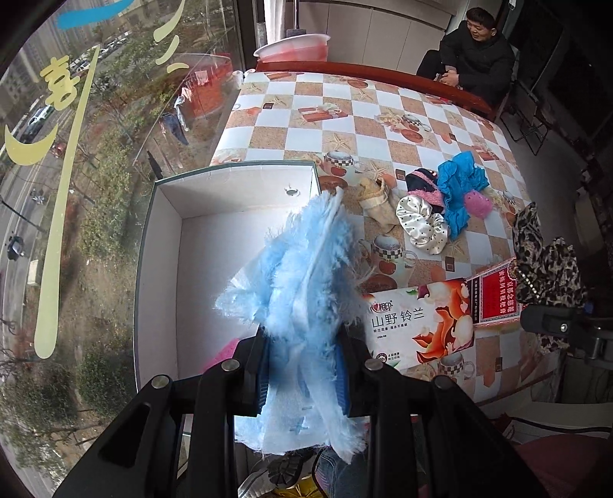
(1) i need the depth for the point at (225, 77)
I need it in inches.
Solution: 36.8in.
(2) Compare the depth of the point at (392, 362) and the point at (406, 89); which is closer to the camera?
Solution: The point at (392, 362).
(3) Report the depth value at the point at (464, 235). I need it in inches.
Solution: 13.3in.
(4) Quick one: depth of the point at (185, 206) (inches)?
Solution: 11.8in.
(5) The point at (163, 367) closer than 6in to the lens? (Y/N)
Solution: N.
(6) How far from the point at (163, 367) is the point at (225, 77) (inches)?
Solution: 52.9in.
